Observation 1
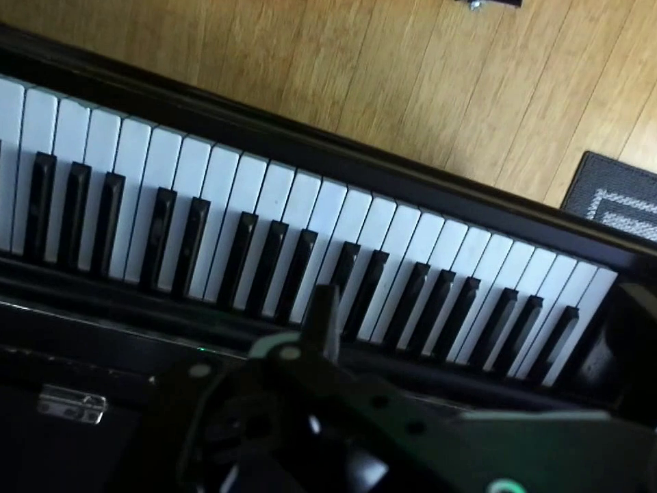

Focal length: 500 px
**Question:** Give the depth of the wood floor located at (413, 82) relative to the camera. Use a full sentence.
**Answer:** The estimated depth of the wood floor located at (413, 82) from the camera is 1089 mm.

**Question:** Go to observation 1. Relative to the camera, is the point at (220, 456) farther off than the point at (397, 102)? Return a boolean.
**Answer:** False

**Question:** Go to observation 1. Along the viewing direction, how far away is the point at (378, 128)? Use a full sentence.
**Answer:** As far as I can tell, the point at (378, 128) is 1131 mm from the camera.

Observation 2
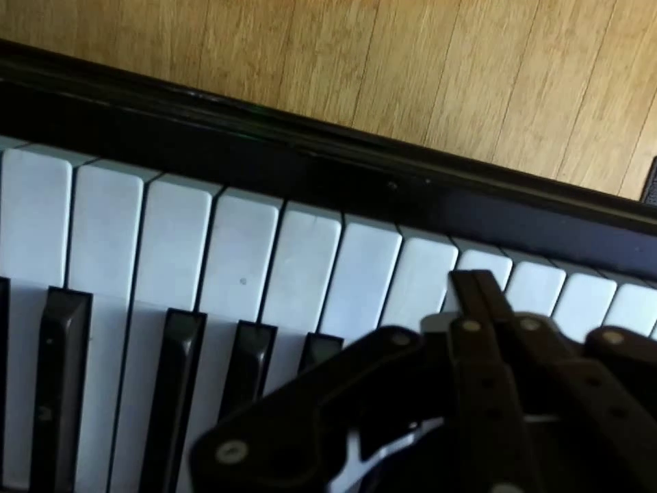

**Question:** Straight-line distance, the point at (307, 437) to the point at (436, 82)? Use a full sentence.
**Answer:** The actual distance between the point at (307, 437) and the point at (436, 82) is close to 849 mm.

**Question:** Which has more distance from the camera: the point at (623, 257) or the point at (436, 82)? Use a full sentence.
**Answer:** Comparing how far the point at (436, 82) and the point at (623, 257) are from the camera, the farther is the point at (436, 82).

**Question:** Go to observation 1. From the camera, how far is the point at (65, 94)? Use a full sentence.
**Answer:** As far as I can tell, the point at (65, 94) is 435 mm from the camera.

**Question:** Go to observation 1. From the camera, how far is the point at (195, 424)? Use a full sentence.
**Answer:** The photo places the point at (195, 424) at a depth of 94 mm.

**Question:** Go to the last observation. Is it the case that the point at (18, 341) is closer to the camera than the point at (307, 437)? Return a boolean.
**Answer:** False

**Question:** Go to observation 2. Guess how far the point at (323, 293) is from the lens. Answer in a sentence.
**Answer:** The distance from the camera to the point at (323, 293) comes out to 195 mm.

